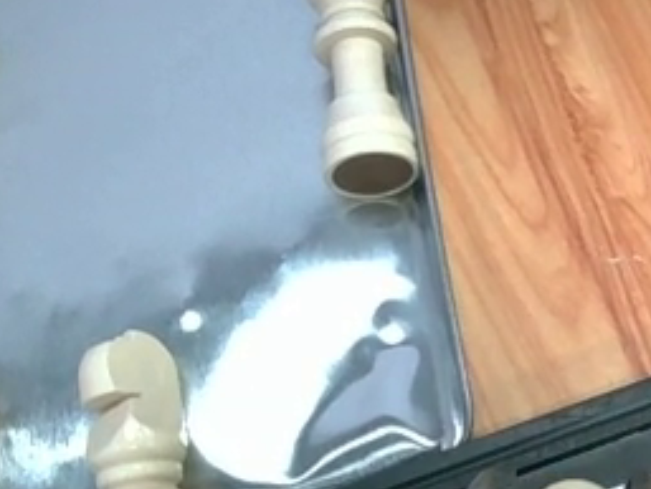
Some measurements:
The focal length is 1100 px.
- Which is farther out, the point at (x=436, y=467) or the point at (x=264, y=317)?
- The point at (x=264, y=317)
- Find the distance between the point at (x=125, y=335) and the camera. Round it.
- About 0.21 meters
- what depth is the point at (x=606, y=97) at
Round it.
- About 0.22 meters
- Estimate depth: the point at (x=67, y=434). Round it.
- About 0.21 meters
- Give me the range from the camera to the point at (x=386, y=16). Round it.
- About 0.23 meters
- Give an estimate of the distance between the point at (x=125, y=335) and the point at (x=436, y=467). Round it.
- About 0.06 meters
